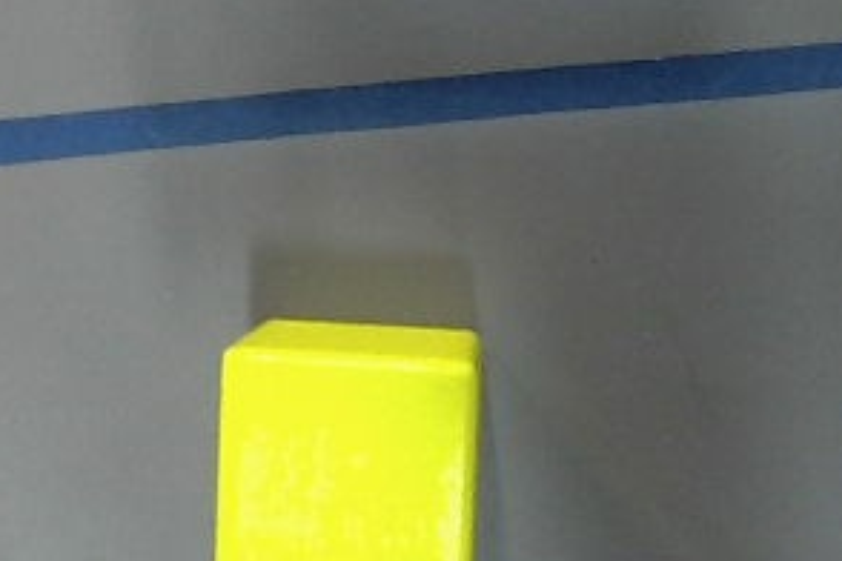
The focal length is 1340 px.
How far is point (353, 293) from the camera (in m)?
0.31
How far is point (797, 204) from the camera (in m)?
0.31
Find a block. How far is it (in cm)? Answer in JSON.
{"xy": [347, 419], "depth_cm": 25.9}
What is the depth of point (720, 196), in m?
0.31
